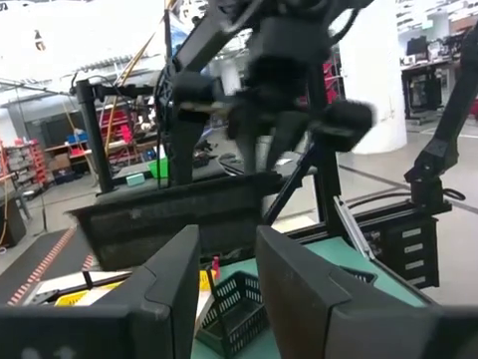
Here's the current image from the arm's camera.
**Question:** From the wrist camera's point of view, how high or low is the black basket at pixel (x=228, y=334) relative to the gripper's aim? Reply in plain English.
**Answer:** About 31.4 cm down.

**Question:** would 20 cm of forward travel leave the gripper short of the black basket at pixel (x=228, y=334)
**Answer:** yes

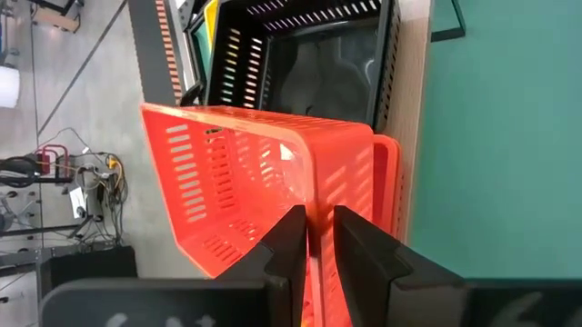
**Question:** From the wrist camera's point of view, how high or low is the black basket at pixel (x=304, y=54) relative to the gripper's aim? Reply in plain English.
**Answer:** About 6.0 cm up.

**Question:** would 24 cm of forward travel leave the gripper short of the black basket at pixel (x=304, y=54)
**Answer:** no

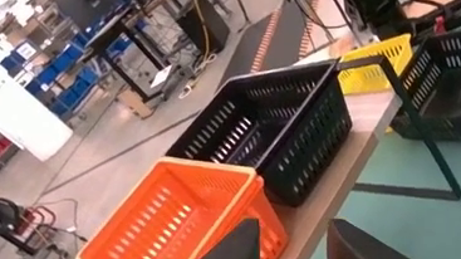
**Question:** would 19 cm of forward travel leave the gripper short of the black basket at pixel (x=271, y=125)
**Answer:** yes

